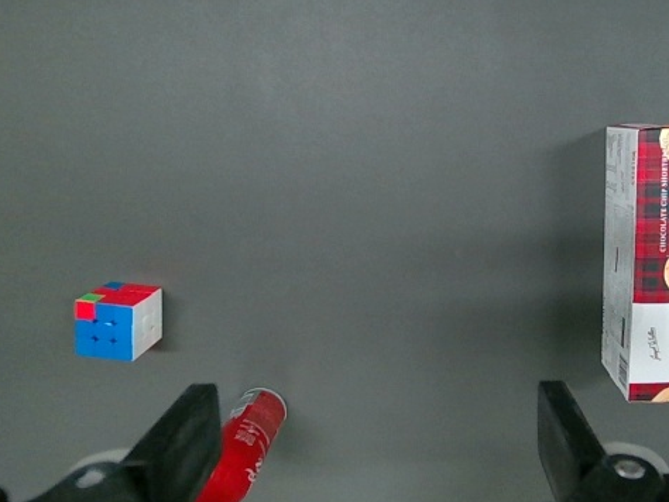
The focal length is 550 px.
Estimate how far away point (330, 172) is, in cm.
53.4
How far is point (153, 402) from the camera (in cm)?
57.9
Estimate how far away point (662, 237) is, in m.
0.444
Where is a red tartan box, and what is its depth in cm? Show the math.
Location: (644, 152)
Endpoints: (640, 401), (646, 125)
Size in the image = sqrt((646 - 640)^2 + (401 - 125)^2) = 276 px
Physical size: about 23.4 cm
Distance from the camera = focal length * physical size / size in the image = 550 * 23.4 / 276 = 46.6 cm
